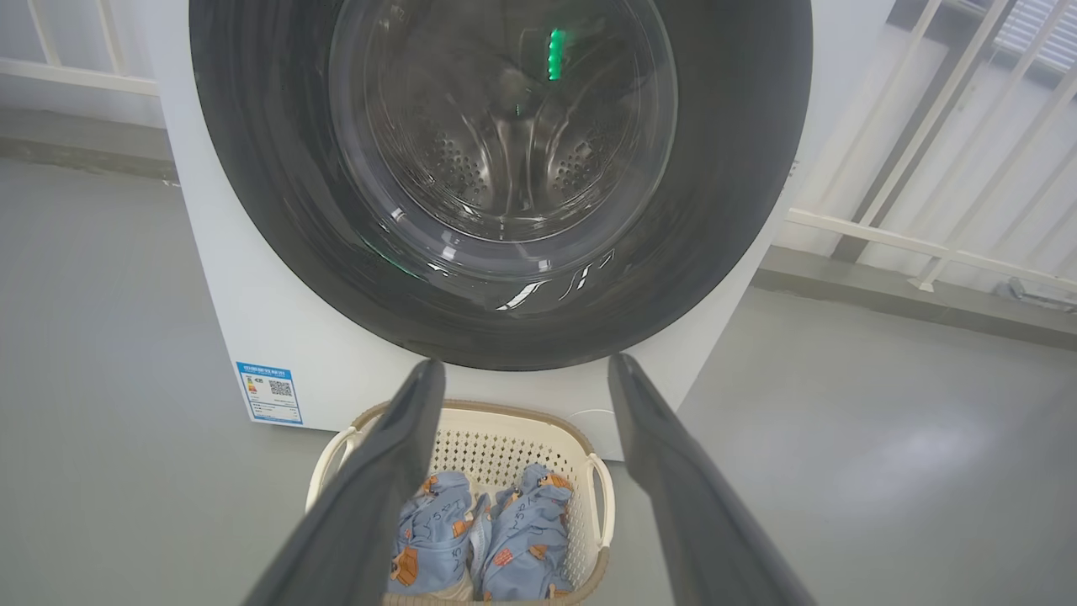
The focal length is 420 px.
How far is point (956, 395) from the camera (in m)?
1.08
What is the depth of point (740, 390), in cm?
91.0
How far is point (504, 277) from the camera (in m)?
0.45
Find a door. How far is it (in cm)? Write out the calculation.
Location: (724, 211)
Edges: (232, 185), (782, 185)
Apparent span = 782 - 232 = 550 px
Real span: about 47.8 cm
Depth = focal length * real span / apparent span = 420 * 47.8 / 550 = 36.5 cm
